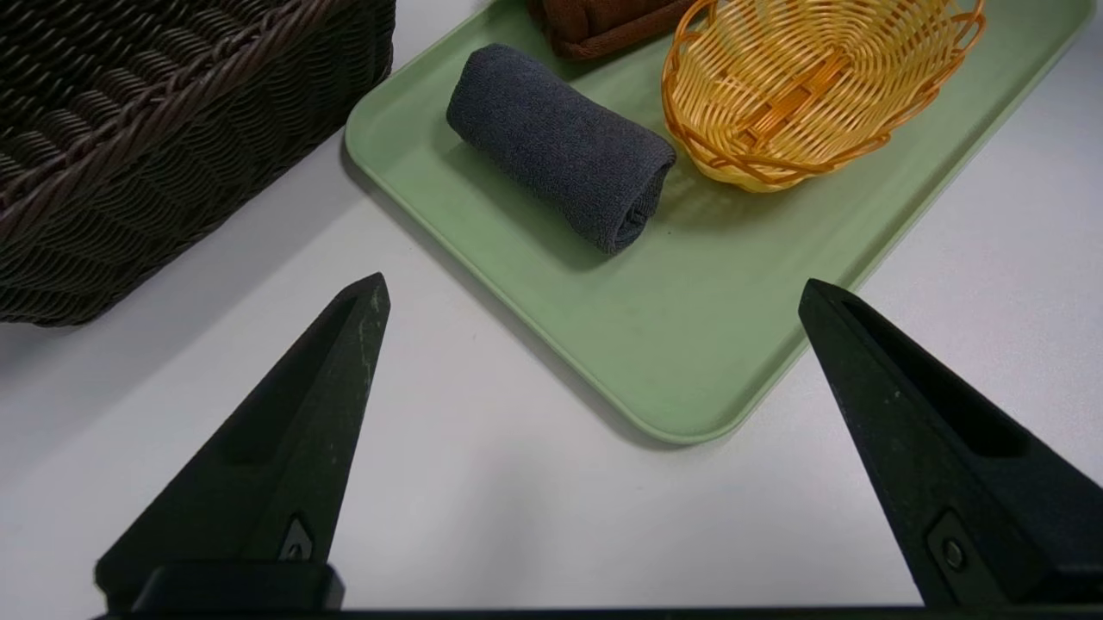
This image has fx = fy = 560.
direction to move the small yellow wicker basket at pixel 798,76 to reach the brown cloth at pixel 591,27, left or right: left
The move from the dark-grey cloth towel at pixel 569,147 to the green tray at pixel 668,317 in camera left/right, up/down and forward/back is 4.9 centimeters to the right, 7.8 centimeters down and 1.7 centimeters forward.
